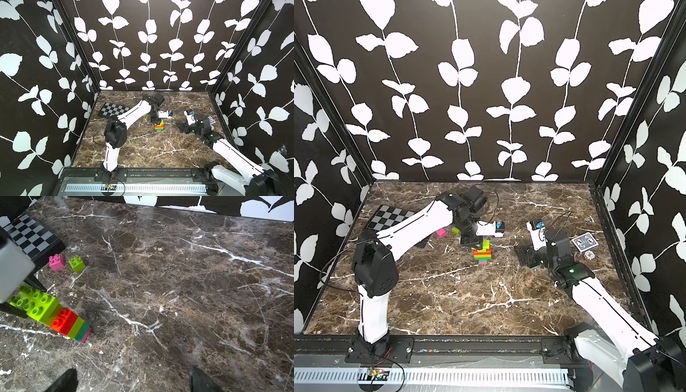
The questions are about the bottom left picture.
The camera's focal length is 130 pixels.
Query: I want to know how far the pink brick at pixel column 56, row 261 is from the camera. A rough figure will do. Reply in plain English.
Result: Estimated at 365 millimetres.
Query: Must the jaws be moved left so they line up with the pink brick at pixel column 56, row 261?
Result: Yes
Query: Give the fingertip-relative position of the small lime brick at pixel column 77, row 263, gripper frame. A rough figure will do. Reply in plain English.
Result: 149 millimetres to the left, 10 millimetres up and 288 millimetres forward to get there.
Query: How should I move — left/right, up/down — so the gripper aims at the long lime brick at pixel column 38, row 304? A rough figure will do. Reply in plain English.
Result: Just 119 millimetres to the left and 10 millimetres up.
Query: Where along the depth axis is the long lime brick at pixel column 38, row 304, counting from the camera? A rough figure will do. Reply in plain English.
Result: The depth is 163 millimetres.
